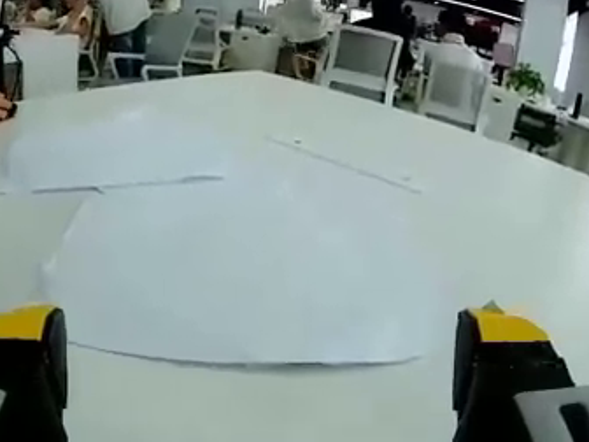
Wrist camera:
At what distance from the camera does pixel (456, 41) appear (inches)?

88.1 in

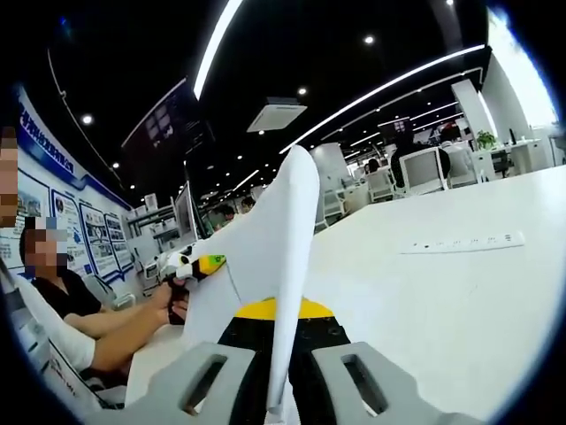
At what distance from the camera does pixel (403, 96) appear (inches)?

139.3 in

